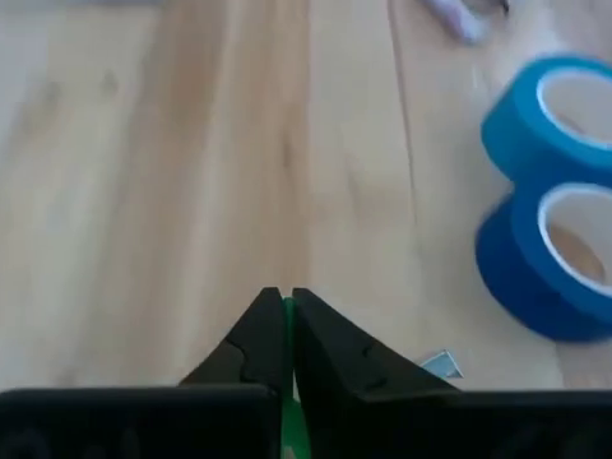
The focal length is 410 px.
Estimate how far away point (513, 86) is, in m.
0.172
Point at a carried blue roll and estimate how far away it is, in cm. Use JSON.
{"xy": [574, 114], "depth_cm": 18.9}
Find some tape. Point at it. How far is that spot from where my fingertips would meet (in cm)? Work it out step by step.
Where the fingertips would meet: at (290, 306), depth ≈ 11.0 cm
Tape: at (569, 233), depth ≈ 16.6 cm
Forward = object depth - fingertip depth = 16.6 - 11.0 = 5.6 cm
Right of the fingertips ≈ 11.9 cm
Down from the fingertips ≈ -1.9 cm
Total distance = √(forward² + right² + down²) = √(5.6² + 11.9² + (-1.9)²) = 13.3 cm
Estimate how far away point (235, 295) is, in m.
0.148
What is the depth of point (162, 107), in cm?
18.7
